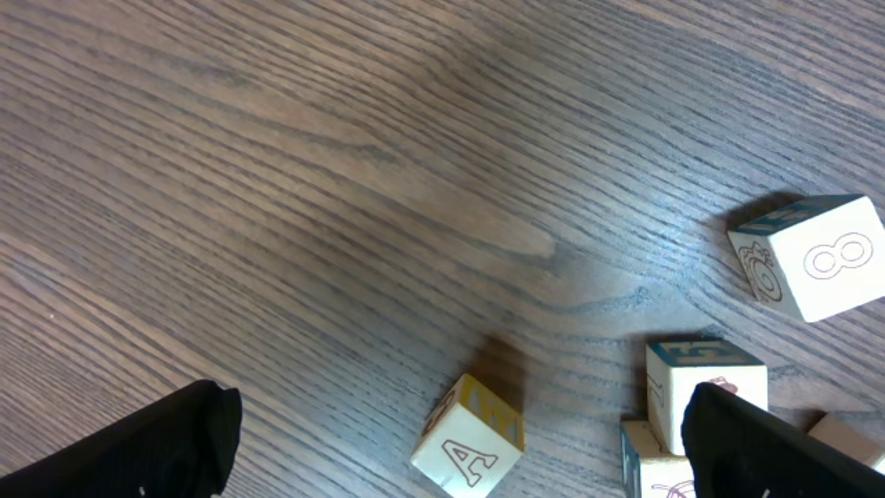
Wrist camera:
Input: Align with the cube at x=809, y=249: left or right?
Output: right
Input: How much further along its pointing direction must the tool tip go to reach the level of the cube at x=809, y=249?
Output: around 53 millimeters
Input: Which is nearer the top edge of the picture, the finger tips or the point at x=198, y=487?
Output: the finger tips
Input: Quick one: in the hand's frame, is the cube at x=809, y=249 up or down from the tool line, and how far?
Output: 12 millimeters up
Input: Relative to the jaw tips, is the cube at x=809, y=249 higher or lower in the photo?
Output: higher
